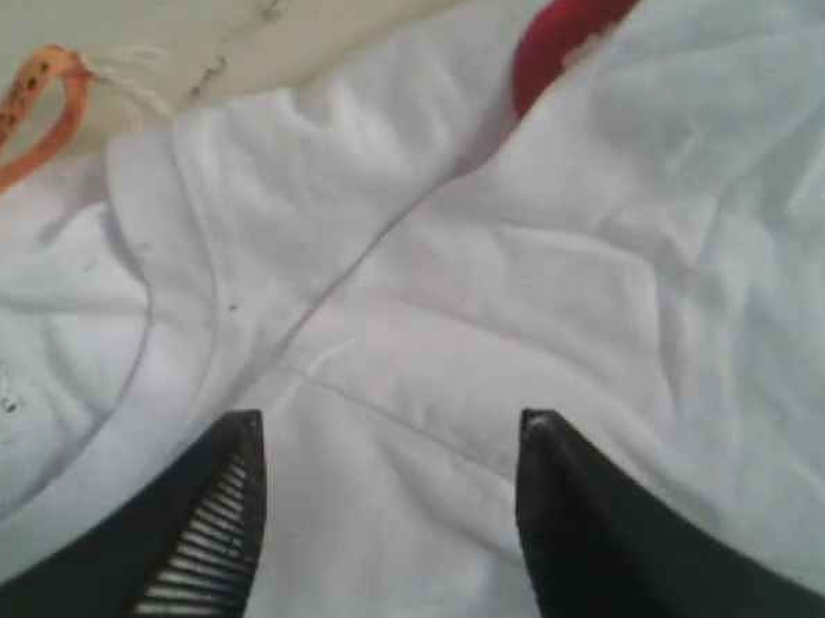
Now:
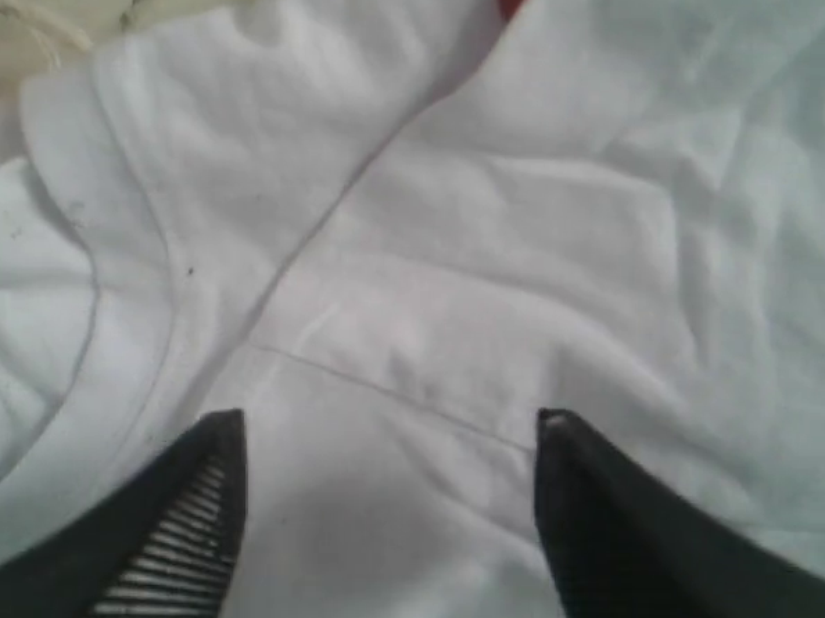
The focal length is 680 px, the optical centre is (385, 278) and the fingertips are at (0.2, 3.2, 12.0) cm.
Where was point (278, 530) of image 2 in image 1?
[288, 544]
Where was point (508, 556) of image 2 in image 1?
[496, 574]
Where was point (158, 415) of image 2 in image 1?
[193, 428]
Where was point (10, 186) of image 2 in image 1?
[89, 226]
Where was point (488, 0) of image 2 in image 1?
[505, 99]
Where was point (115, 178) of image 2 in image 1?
[180, 224]
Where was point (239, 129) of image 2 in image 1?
[288, 190]
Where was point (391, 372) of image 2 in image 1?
[398, 400]
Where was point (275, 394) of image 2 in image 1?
[293, 410]
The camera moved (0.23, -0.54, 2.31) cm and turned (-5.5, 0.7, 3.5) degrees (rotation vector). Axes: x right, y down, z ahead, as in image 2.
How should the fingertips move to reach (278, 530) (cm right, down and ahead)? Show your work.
Match in image 1: (288, 544)
Lens distortion: small
With the camera's turn undone = (288, 544) rotated by (5.5, -0.7, -3.5) degrees = (297, 477)
Disparity in y = 477 - 530 = -53 px
Pixels from centre = 477 - 278 = 199 px
Depth = (focal length × move down - pixels from centre × move ahead) / disparity = (680 × (-0.54) - 199 × 2.31) / (-53) = (-367.2 - 459.69) / (-53) = -826.89 / (-53) = 15.6 cm
Right of the camera = (x - centre x) × depth / focal length = (278 - 385) × 15.6 / 680 = -2.5 cm
Down from the camera = (y - centre y) × depth / focal length = (530 - 278) × 15.6 / 680 = 5.8 cm
Offset = (right, down, depth) - fingertips = (-2.5, 5.8, 15.6) - (0.2, 3.2, 12.0) = (-2.7, 2.6, 3.6) cm
If I closed now, would that point be between the fingertips? no
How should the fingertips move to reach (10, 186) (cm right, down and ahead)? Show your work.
Match in image 1: (89, 226)
Lens distortion: small
With the camera's turn undone = (89, 226) rotated by (5.5, -0.7, -3.5) degrees = (71, 178)
Disparity in x = 71 - 10 = 61 px
Pixels from centre = 71 - 385 = -314 px
Depth = (focal length × move right - pixels from centre × move ahead) / disparity = (680 × 0.23 - (-314) × 2.31) / 61 = (156.4 - (-725.34)) / 61 = 881.74 / 61 = 14.5 cm
Right of the camera ≈ -7.9 cm
Down from the camera ≈ -1.9 cm
Offset = (right, down, depth) - fingertips = (-7.9, -1.9, 14.5) - (0.2, 3.2, 12.0) = (-8.1, -5.1, 2.5) cm
If I closed now, would that point be between the fingertips? no
